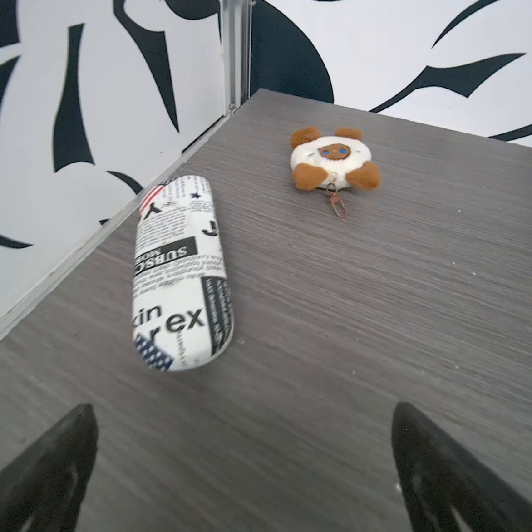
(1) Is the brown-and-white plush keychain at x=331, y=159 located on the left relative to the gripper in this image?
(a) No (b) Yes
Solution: a
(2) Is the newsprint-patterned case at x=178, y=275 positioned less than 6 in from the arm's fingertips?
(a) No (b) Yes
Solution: b
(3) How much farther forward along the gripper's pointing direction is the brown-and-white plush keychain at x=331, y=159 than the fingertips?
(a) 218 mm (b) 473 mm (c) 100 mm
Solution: a
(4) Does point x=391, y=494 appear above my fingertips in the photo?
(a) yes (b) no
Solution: b
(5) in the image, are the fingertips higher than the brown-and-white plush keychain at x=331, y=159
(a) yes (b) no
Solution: b
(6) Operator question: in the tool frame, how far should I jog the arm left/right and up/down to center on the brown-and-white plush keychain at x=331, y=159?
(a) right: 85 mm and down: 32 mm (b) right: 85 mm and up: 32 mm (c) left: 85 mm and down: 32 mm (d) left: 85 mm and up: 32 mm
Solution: b
